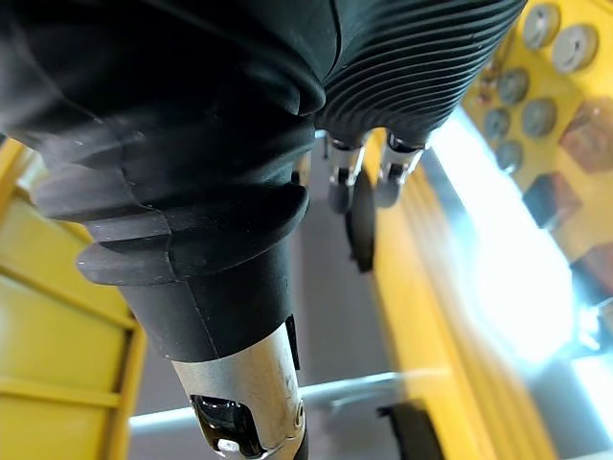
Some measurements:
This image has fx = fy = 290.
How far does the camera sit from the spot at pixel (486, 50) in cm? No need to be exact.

8

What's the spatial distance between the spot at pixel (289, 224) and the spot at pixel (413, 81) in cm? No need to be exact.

5

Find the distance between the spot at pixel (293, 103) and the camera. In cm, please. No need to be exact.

6

